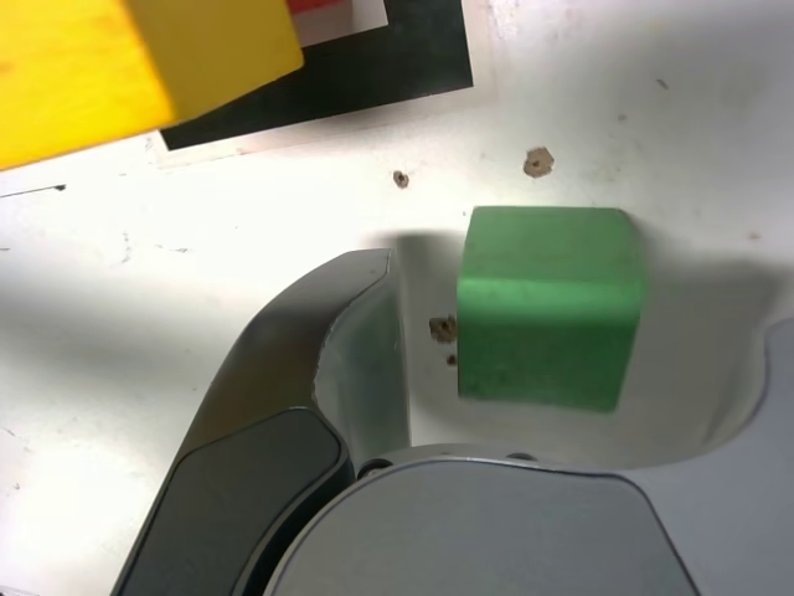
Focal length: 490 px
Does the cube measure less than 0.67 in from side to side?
No.

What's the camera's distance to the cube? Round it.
Estimated at 4 in.

